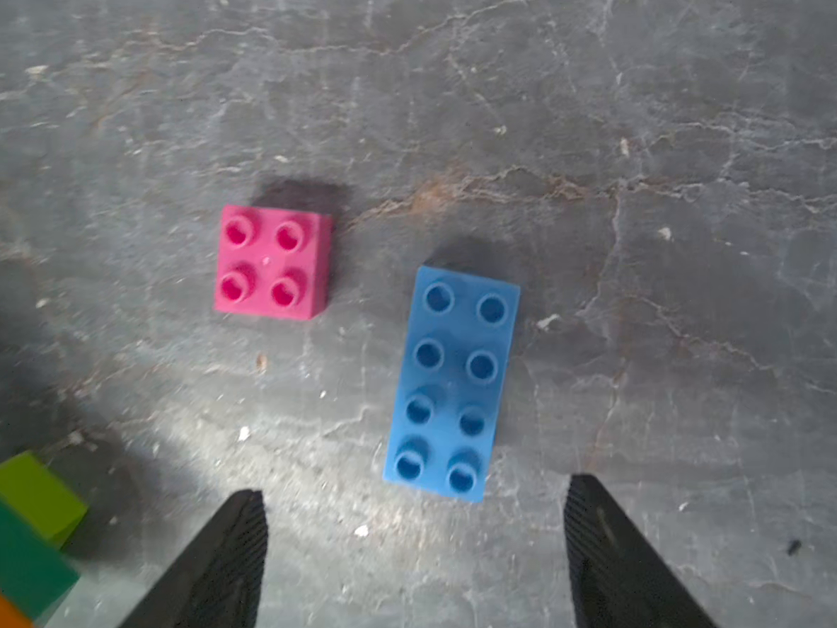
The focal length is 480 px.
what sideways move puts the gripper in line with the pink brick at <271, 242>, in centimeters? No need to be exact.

left 4 cm

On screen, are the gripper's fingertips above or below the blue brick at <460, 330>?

below

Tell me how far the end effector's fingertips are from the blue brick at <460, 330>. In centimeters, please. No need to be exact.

about 6 cm

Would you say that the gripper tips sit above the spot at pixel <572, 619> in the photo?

yes

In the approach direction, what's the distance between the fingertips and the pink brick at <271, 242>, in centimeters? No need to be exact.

about 7 cm

